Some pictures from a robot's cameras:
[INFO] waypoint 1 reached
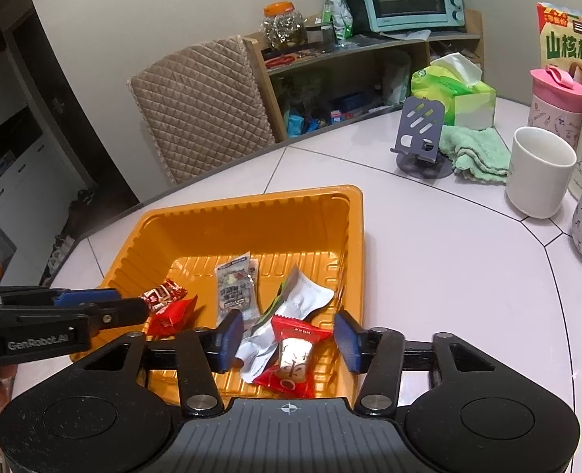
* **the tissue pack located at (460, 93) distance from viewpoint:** 14.2 inches.
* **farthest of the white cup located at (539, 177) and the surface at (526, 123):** The surface at (526, 123).
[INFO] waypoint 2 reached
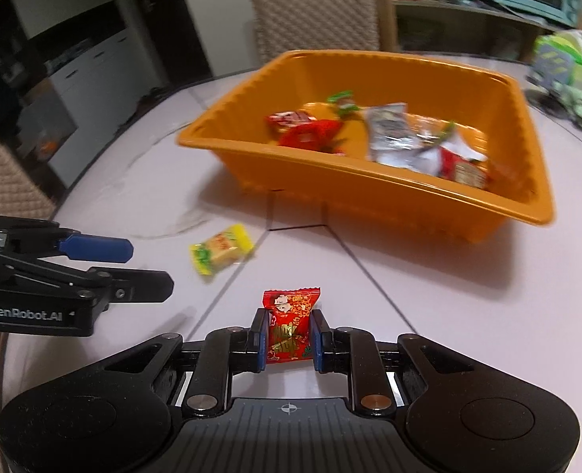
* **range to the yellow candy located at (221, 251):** 8.4 inches.
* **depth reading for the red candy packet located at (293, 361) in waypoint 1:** 8.3 inches.
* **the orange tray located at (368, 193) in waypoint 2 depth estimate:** 7.6 inches.
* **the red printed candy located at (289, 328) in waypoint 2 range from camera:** 5.4 inches.
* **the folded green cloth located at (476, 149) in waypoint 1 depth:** 12.7 inches.
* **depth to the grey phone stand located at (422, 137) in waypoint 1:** 13.3 inches.
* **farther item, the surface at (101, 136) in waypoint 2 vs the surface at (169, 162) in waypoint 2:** The surface at (101, 136) in waypoint 2.
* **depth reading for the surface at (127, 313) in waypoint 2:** 8.3 inches.
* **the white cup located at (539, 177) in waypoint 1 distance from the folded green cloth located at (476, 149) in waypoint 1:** 4.3 inches.
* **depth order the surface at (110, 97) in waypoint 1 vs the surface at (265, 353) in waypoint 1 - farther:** The surface at (110, 97) in waypoint 1.
